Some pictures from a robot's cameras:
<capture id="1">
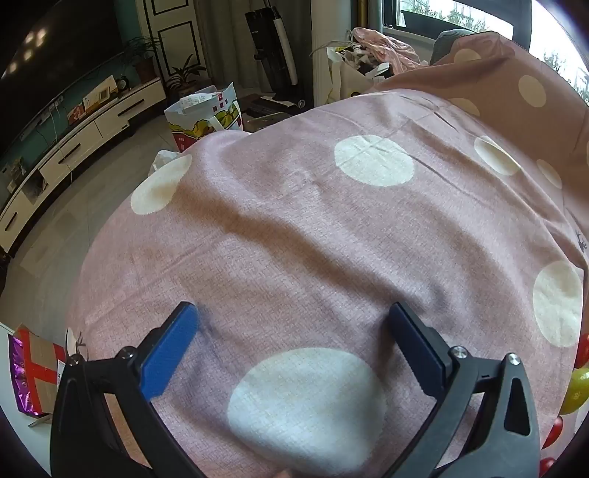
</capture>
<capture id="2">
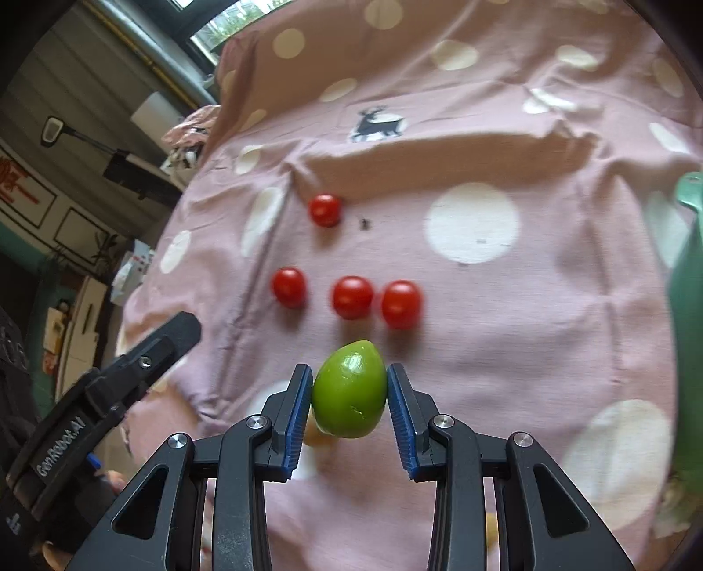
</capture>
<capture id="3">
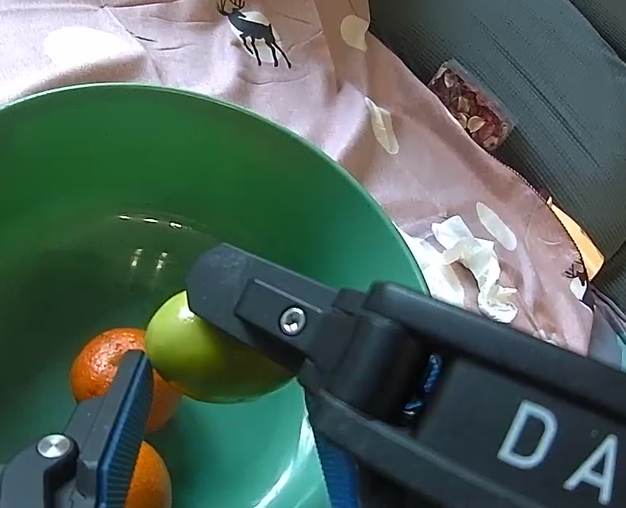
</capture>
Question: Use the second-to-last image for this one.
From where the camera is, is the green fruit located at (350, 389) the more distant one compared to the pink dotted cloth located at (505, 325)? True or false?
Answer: false

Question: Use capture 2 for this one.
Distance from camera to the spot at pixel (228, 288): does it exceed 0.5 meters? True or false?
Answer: false

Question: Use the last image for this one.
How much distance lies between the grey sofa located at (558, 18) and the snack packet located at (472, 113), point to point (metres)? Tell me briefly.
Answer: Just about 0.283 meters.

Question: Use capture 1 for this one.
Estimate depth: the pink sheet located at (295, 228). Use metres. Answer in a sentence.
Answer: It's roughly 0.125 meters from the lens.

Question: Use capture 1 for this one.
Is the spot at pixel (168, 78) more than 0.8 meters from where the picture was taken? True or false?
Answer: true

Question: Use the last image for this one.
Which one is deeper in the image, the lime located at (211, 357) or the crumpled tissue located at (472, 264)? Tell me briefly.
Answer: the crumpled tissue

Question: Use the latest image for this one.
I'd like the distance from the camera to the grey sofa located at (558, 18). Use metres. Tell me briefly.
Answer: 0.565 meters from the camera.

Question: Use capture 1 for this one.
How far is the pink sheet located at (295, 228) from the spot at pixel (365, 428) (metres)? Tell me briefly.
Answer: Straight line: 0.110 meters.

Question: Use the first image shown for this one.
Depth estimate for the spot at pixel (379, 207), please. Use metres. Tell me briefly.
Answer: 0.138 meters.

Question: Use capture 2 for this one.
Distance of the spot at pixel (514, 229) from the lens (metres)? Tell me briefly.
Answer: Roughly 0.156 meters.

